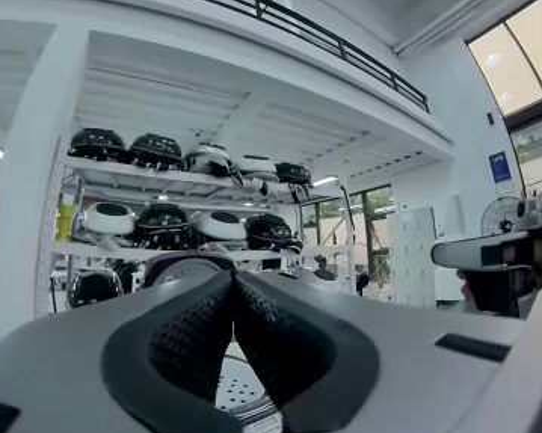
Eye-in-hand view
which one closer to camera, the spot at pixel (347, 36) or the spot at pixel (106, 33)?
the spot at pixel (106, 33)

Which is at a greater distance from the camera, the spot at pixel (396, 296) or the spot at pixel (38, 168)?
the spot at pixel (396, 296)

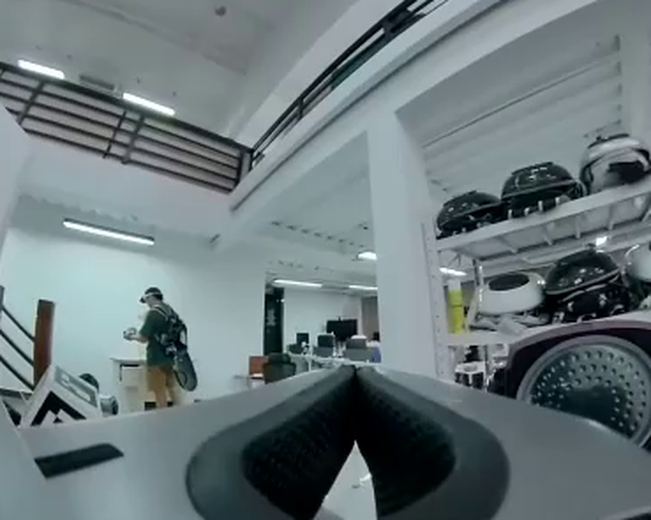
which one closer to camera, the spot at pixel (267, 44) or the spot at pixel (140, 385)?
the spot at pixel (140, 385)

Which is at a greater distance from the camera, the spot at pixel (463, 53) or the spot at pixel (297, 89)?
the spot at pixel (297, 89)

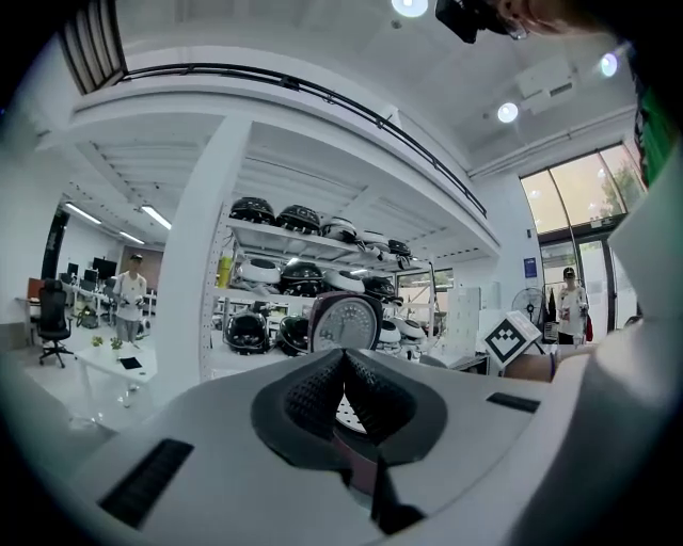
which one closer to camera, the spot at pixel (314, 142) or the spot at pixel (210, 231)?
the spot at pixel (210, 231)

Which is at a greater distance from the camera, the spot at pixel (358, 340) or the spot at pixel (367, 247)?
the spot at pixel (367, 247)

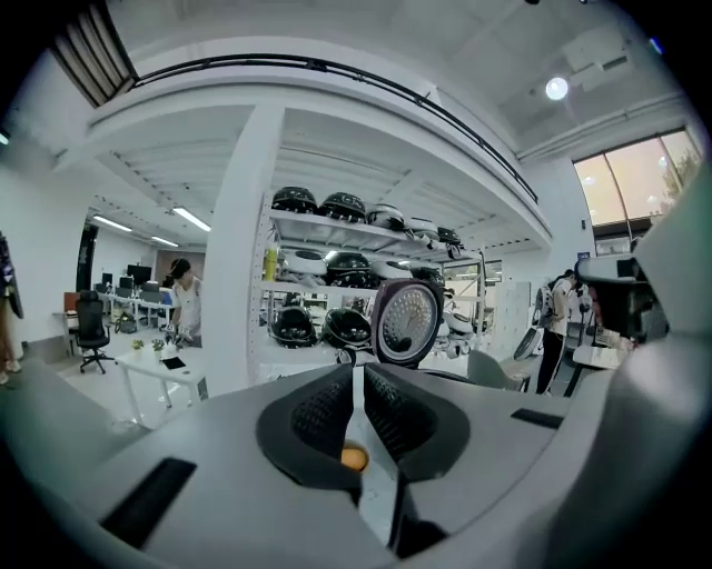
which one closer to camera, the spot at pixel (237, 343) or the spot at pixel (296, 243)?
the spot at pixel (237, 343)

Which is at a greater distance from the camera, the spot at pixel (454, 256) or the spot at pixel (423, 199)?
the spot at pixel (423, 199)

